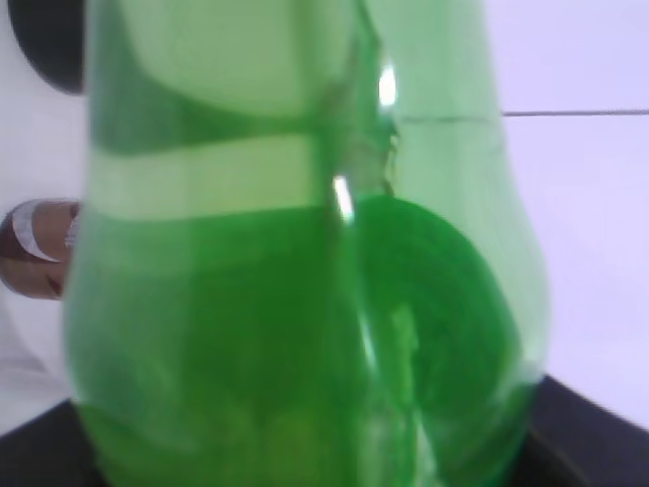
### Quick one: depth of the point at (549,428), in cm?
6.6 cm

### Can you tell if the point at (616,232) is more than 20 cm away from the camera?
yes

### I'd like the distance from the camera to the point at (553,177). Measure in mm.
439 mm

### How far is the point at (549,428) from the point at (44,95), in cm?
29.0 cm

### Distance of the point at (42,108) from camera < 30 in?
yes

